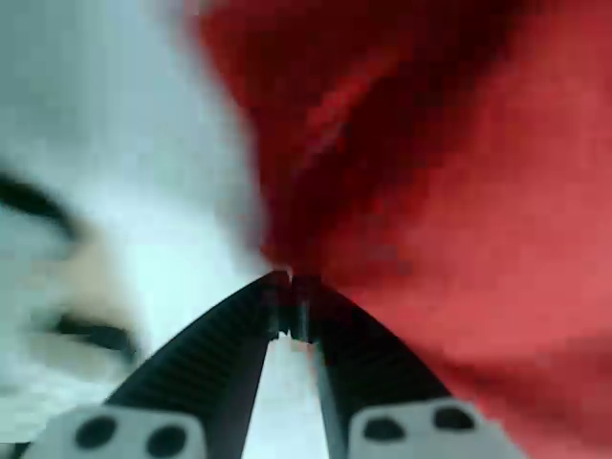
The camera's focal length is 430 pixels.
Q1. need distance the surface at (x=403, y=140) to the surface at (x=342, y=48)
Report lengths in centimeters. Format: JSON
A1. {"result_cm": 3}

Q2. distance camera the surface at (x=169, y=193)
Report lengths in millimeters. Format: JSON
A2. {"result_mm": 131}

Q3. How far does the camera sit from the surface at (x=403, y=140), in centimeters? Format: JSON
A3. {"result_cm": 13}

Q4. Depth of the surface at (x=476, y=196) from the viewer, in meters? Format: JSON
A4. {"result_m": 0.13}

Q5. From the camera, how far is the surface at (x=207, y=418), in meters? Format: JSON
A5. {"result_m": 0.08}

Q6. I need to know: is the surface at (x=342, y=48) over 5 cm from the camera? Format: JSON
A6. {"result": true}

